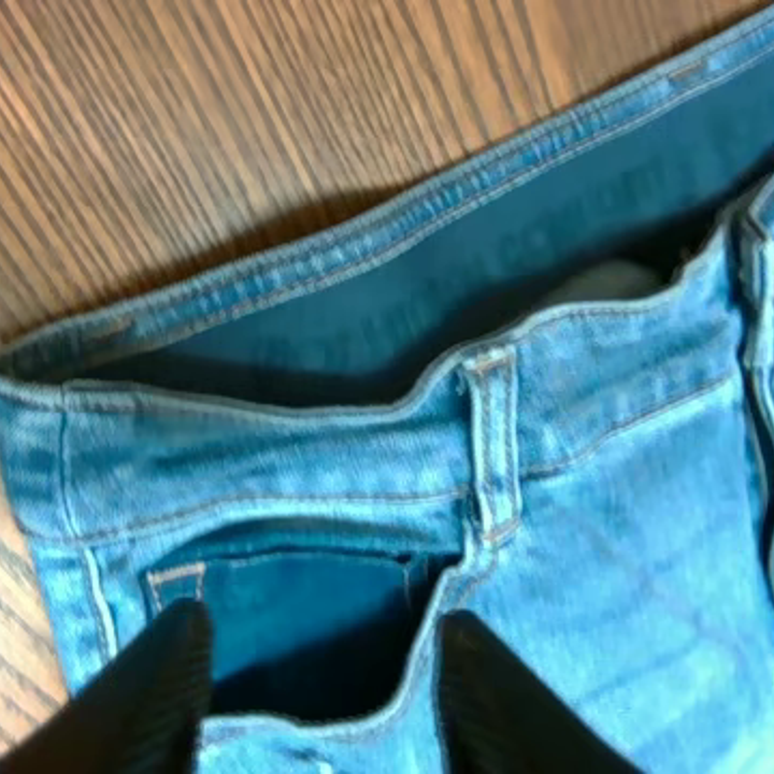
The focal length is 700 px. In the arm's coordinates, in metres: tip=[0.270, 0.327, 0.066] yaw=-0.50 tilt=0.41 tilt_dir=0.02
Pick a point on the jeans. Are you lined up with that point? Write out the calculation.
Jeans: at (364, 437)
Going straight down, the gripper lands at: (216, 466)
Gap right in the picture ≈ 0.036 m
Gap up in the picture ≈ 0.003 m
Picture right, in the arm's axes = (cos(yaw), sin(yaw)) = (cos(-0.50), sin(-0.50)) = (0.878, -0.479)
Picture up, in the arm's axes = (-sin(yaw), cos(yaw)) = (0.479, 0.878)
Move = gap right × picture right + gap up × picture up = 0.036 × (0.878, -0.479) + 0.003 × (0.479, 0.878) = (0.033, -0.015) m
Target = tip + move = (0.270, 0.327) + (0.033, -0.015) = (0.303, 0.312) m
Distance to move = √(0.033² + (-0.015)²) = 0.036 m
Lined up (within 0.02 m)? 0.036 ≥ 0.02, so no
